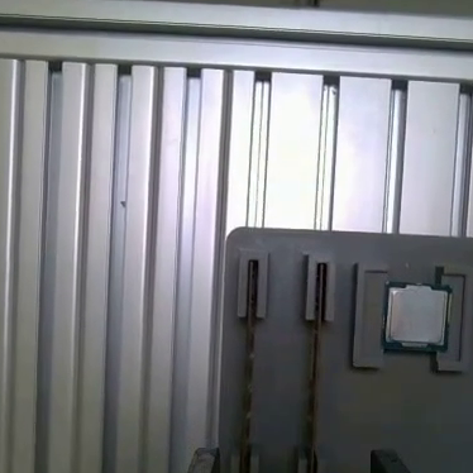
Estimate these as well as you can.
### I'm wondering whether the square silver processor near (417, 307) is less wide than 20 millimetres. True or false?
False

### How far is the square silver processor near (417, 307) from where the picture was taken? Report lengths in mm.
271 millimetres

